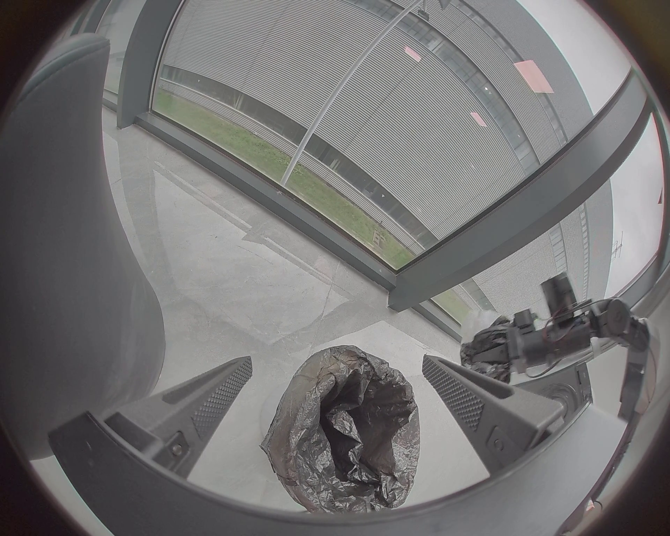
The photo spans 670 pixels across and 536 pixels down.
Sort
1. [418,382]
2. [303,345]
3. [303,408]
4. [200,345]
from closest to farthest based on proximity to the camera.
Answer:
[303,408]
[200,345]
[303,345]
[418,382]

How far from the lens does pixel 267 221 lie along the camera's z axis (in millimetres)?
583

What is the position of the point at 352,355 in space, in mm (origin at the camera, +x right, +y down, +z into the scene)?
(22, 115, 230)

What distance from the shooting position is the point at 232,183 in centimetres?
55.5

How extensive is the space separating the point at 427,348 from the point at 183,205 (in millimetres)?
1109

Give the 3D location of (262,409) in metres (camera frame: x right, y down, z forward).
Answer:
(-0.161, 0.304, 0.317)

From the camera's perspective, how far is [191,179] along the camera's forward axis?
462 mm

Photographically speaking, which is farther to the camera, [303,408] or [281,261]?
[281,261]

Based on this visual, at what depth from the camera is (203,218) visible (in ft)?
1.450

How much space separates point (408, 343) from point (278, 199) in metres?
0.765

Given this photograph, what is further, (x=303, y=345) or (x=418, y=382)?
(x=418, y=382)

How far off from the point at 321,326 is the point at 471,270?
491 millimetres

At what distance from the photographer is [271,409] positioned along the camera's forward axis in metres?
0.326

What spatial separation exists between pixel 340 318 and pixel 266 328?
0.238 m

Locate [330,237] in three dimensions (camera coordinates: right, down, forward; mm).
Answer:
(-20, -120, 662)

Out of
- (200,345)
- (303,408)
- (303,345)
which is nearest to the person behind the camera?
(303,408)

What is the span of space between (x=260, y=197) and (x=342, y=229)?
33.0cm

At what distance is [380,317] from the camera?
2.225 feet

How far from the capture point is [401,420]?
0.236m

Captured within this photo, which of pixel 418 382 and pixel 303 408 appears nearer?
pixel 303 408

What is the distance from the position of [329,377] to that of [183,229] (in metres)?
0.509

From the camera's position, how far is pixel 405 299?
654 millimetres

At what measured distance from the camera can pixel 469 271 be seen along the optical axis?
0.487 metres
